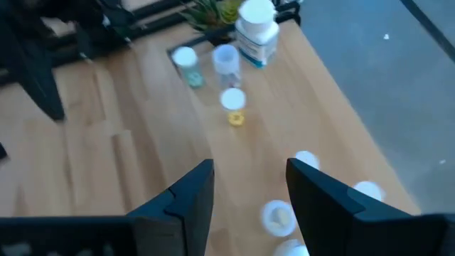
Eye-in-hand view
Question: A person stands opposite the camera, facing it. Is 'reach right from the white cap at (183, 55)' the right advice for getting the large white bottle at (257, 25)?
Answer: no

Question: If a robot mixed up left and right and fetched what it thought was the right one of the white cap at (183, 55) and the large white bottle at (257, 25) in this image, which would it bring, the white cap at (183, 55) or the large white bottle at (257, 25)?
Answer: the white cap

